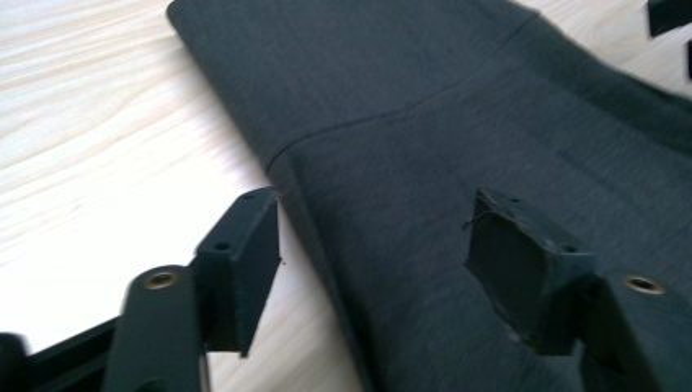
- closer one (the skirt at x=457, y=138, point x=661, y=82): The skirt at x=457, y=138.
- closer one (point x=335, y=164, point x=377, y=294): Point x=377, y=294.
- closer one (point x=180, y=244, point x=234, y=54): Point x=180, y=244.
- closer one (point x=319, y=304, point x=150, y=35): Point x=319, y=304.
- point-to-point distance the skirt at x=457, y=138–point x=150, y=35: 7 in.
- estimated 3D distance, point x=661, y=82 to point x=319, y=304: 12 in.
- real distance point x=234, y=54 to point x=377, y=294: 6 in.
